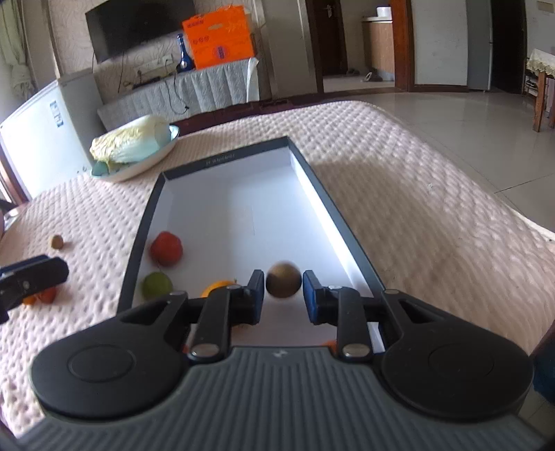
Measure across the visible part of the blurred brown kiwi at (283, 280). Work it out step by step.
True size ~ 2.0 cm
Opposite edges: (283, 261), (283, 298)
Size in the image = 298 - 261 = 37 px
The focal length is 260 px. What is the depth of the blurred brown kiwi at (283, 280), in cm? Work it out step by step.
Depth = focal length * true size / size in the image = 260 * 2.0 / 37 = 14.1 cm
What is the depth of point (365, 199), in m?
0.263
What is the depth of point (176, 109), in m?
1.569
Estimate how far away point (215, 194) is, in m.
0.307
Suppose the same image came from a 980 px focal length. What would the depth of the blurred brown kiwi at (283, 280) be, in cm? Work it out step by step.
Depth = focal length * true size / size in the image = 980 * 2.0 / 37 = 53.0 cm
